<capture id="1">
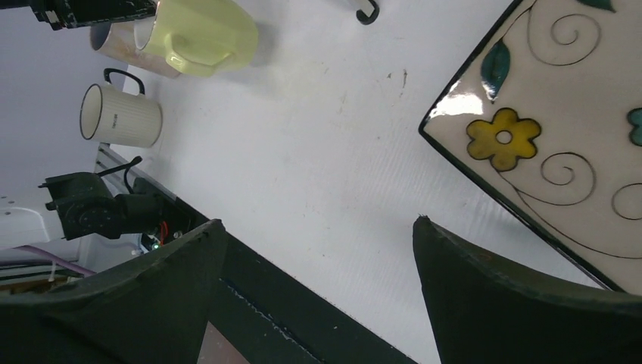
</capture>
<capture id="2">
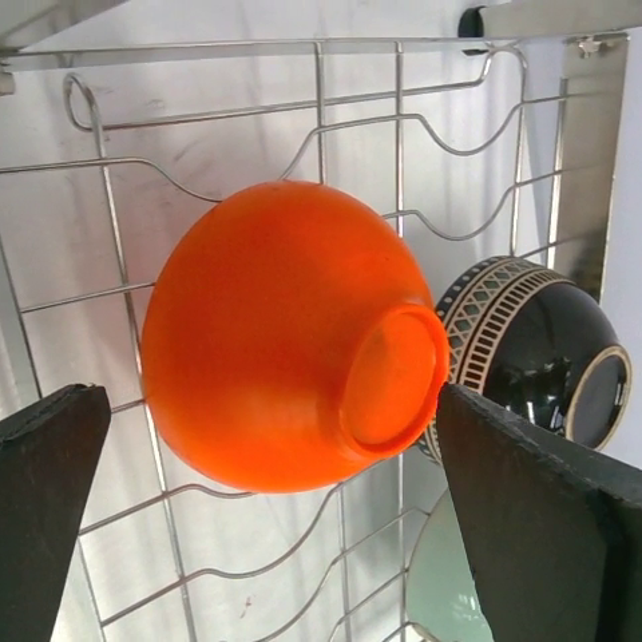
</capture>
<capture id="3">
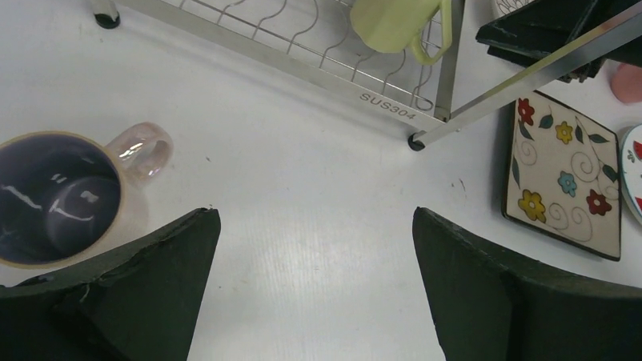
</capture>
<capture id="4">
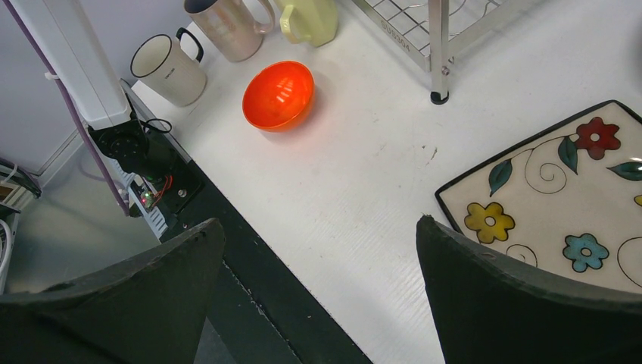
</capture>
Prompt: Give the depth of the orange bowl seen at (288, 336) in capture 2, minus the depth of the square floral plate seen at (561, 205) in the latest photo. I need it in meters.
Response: -0.171 metres

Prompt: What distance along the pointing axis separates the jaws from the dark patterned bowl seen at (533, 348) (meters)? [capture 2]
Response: 0.070 metres

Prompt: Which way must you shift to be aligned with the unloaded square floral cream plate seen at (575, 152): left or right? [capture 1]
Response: right

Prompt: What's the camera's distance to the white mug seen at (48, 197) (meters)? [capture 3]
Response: 0.292 metres

